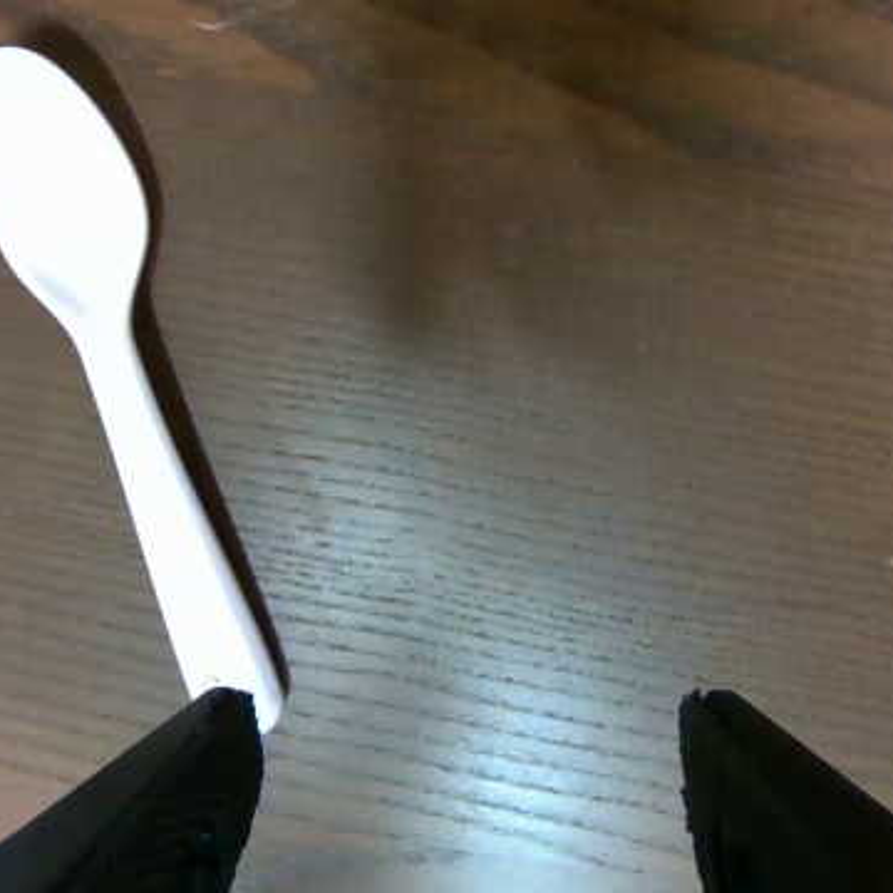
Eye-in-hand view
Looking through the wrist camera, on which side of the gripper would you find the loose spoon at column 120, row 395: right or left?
Left
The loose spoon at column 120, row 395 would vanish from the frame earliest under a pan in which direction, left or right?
Right
